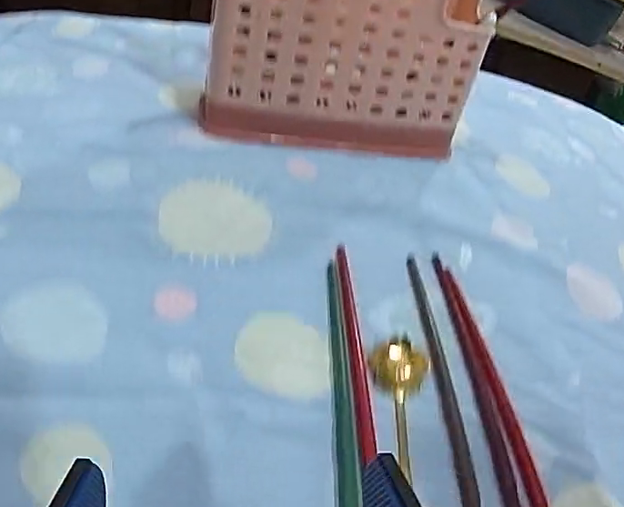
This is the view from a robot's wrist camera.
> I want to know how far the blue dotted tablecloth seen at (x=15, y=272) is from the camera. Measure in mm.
around 242 mm
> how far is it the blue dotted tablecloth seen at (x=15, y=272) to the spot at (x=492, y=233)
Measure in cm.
around 28.1 cm
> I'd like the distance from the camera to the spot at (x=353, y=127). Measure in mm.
around 378 mm
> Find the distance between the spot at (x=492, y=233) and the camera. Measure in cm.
around 35.0 cm
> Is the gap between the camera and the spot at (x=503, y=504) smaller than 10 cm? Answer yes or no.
no
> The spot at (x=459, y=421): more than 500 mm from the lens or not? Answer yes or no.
no
